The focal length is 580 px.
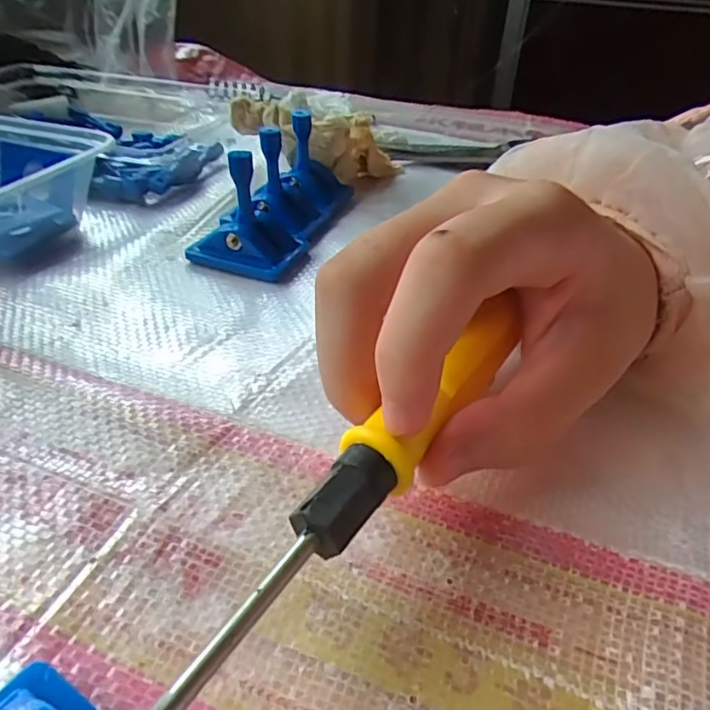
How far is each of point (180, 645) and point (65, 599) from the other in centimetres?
2.8

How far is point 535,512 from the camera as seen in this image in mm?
146

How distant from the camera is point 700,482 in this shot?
15.8 cm

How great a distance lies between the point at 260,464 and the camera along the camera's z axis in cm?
15.6

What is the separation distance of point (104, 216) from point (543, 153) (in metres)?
0.210

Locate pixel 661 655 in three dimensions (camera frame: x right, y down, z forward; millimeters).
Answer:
(62, 61, 118)

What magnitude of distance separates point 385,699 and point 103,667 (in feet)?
0.179

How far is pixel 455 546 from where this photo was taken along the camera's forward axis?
138mm

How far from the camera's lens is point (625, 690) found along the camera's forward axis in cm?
11.2

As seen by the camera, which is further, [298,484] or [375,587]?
[298,484]

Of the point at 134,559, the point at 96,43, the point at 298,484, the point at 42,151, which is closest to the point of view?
the point at 134,559

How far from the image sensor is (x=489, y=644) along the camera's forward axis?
4.65 inches

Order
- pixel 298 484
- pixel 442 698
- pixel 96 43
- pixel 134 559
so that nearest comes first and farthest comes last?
pixel 442 698
pixel 134 559
pixel 298 484
pixel 96 43

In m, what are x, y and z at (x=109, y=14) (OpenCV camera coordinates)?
(-0.184, -0.255, 0.438)

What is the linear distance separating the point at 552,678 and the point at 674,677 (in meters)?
0.024

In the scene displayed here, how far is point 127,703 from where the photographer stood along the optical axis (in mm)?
108

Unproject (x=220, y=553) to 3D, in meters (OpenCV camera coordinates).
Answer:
(-0.030, 0.045, 0.131)

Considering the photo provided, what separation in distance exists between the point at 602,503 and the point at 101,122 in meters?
0.372

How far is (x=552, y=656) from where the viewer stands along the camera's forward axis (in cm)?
11.8

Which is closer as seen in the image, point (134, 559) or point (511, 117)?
point (134, 559)

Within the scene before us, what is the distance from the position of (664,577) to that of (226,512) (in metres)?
0.102

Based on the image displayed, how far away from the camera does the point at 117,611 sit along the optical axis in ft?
0.399

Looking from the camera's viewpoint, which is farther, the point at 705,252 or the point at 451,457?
the point at 705,252
